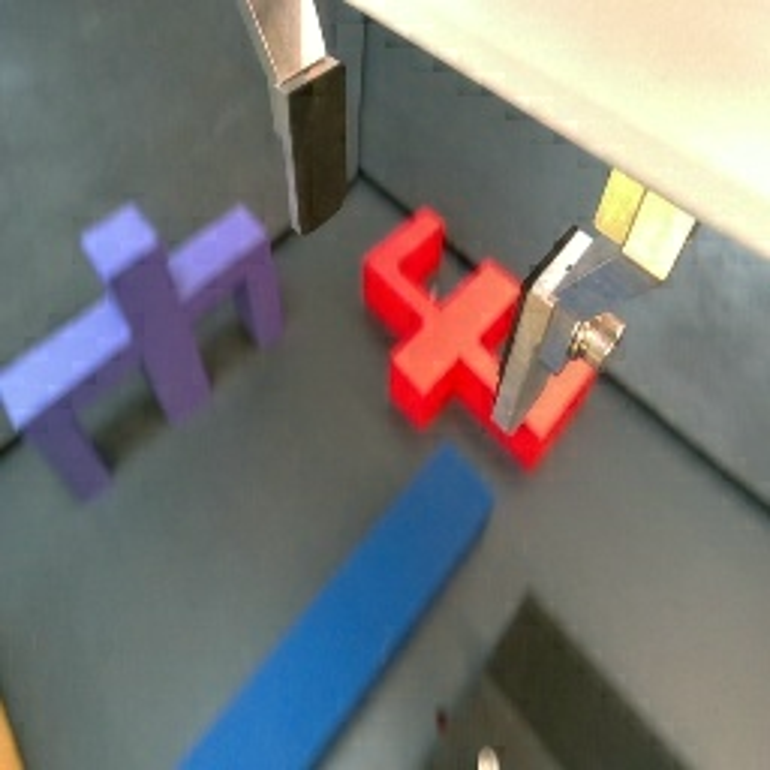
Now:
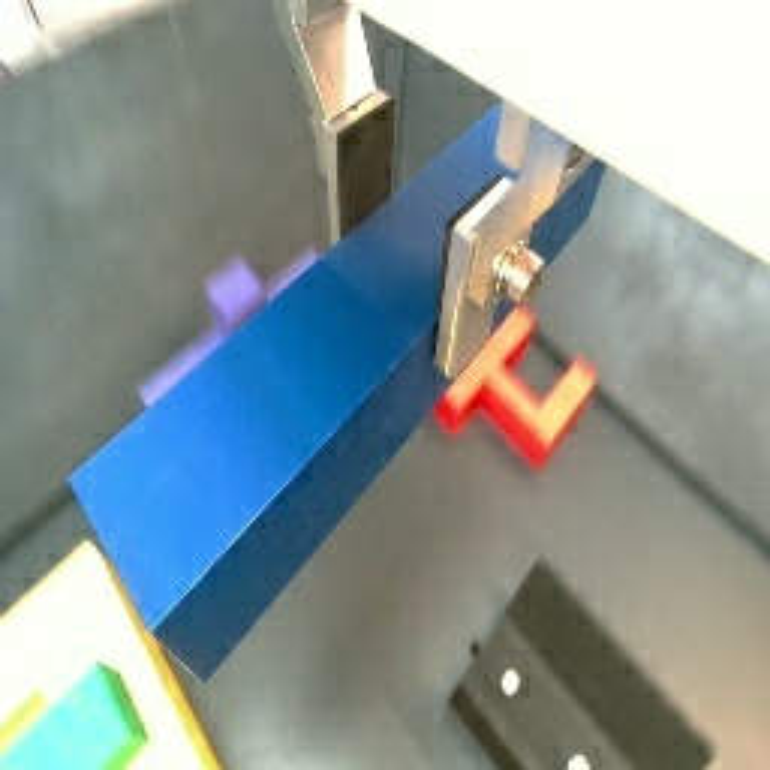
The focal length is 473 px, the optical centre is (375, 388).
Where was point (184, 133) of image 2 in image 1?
[78, 57]
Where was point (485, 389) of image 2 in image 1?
[460, 372]
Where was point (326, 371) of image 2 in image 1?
out of view
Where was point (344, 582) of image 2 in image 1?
[268, 624]
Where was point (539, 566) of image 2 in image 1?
[530, 605]
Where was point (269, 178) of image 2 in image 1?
[195, 122]
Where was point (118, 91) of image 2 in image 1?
out of view
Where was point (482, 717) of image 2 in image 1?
out of view
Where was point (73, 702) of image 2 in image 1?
out of view
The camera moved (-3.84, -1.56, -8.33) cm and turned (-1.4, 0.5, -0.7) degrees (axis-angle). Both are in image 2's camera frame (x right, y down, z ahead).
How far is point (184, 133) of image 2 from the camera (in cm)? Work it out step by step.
Same point in image 1: (78, 57)
Lens distortion: small, but non-square pixels can throw off triangulation
Depth ≈ 38.1 cm
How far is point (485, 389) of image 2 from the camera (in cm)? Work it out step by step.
Same point in image 1: (460, 372)
Lens distortion: small
Without the rotation = (460, 372) rotated by (1.4, -0.5, 0.7) degrees = (456, 361)
Parallax in x = 456 - 485 = -29 px
Pixels from centre = 456 - 375 = 81 px
Depth = (focal length * move right - pixels from centre * move ahead) / parallax = (473 * (-3.84) - 81 * (-8.33)) / (-29) = (-1816.32 - (-674.73)) / (-29) = -1141.59 / (-29) = 39.4 cm
